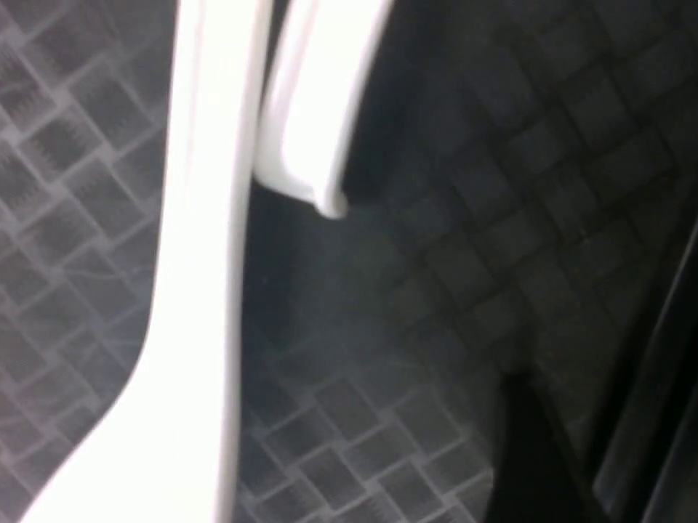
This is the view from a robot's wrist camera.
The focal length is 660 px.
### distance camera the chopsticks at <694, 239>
0.104 metres.

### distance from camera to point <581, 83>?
0.097 metres.

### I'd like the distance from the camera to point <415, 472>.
0.117 metres.

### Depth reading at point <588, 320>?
0.106 metres.

